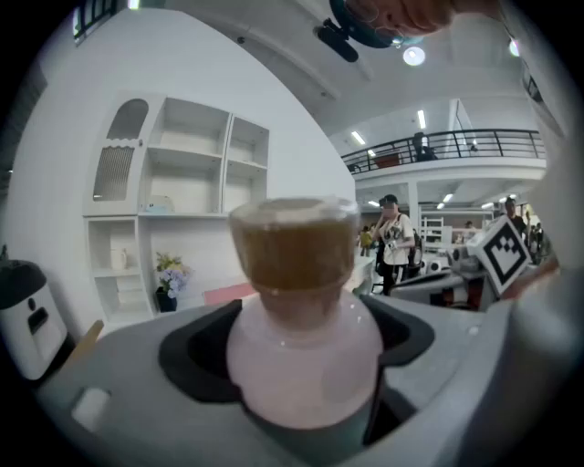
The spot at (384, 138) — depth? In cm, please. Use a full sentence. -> The range from the camera to the spot at (384, 138) is 307.9cm.
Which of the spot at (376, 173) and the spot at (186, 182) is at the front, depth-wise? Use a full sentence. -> Between the spot at (376, 173) and the spot at (186, 182), the one closer to the camera is the spot at (186, 182).
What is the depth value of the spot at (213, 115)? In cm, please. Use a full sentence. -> From where the picture was taken, the spot at (213, 115) is about 59.6cm away.
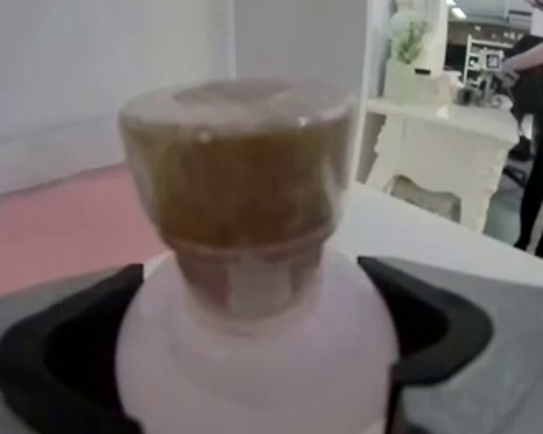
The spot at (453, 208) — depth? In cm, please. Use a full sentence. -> The range from the camera to the spot at (453, 208) is 74.7cm.
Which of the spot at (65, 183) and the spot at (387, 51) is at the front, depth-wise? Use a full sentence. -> Between the spot at (65, 183) and the spot at (387, 51), the one closer to the camera is the spot at (65, 183).
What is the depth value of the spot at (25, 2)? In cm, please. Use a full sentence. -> From where the picture was taken, the spot at (25, 2) is about 13.0cm away.
